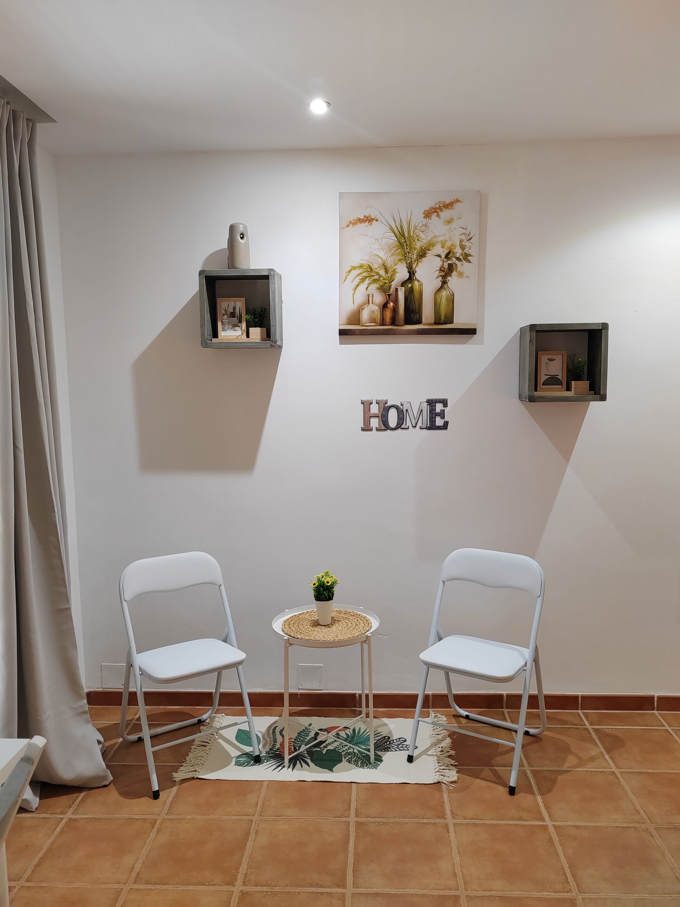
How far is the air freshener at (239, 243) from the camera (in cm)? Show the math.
Edge pixels: (238, 222), (239, 268)
Real size ≈ 19.3 cm
Size in pixels = sqrt((239 - 238)^2 + (268 - 222)^2) = 46 px
Focal length ≈ 710 px
Distance from the camera = focal length * real size / size in pixels = 710 * 19.3 / 46 = 297.9 cm
